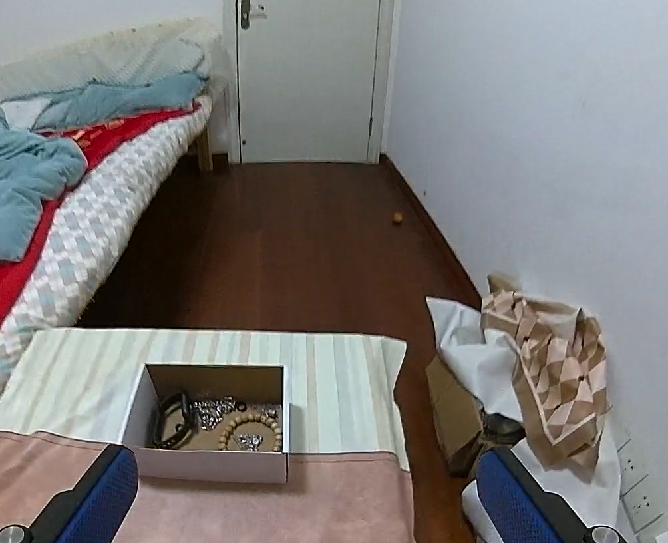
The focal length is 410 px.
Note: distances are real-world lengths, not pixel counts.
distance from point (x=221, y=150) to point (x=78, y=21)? ~1.27 m
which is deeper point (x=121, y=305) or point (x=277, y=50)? Point (x=277, y=50)
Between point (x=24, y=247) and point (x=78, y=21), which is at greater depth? Point (x=78, y=21)
